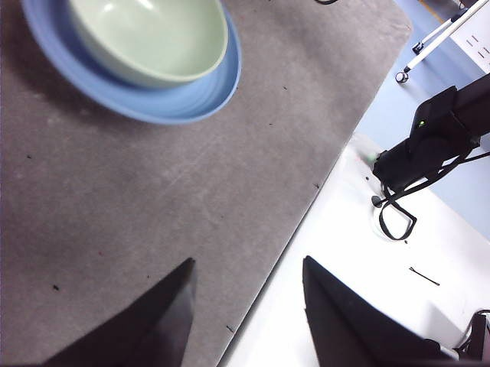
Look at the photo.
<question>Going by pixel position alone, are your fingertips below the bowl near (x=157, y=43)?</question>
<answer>Yes.</answer>
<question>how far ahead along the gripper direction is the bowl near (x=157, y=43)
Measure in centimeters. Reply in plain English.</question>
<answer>Roughly 36.1 centimeters.</answer>
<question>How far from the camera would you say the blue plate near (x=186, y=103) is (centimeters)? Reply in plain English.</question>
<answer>Approximately 42.1 centimeters.</answer>
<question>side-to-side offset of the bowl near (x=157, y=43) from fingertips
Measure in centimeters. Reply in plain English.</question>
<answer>Looks like 11.7 centimeters to the left.</answer>
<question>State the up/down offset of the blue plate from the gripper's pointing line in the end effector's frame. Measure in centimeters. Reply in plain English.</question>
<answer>Roughly 1.5 centimeters up.</answer>
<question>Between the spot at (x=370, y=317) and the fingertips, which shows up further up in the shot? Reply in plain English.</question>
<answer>The fingertips are further up in the shot.</answer>
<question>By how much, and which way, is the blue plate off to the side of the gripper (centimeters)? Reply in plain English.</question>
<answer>Close to 7.9 centimeters to the left.</answer>
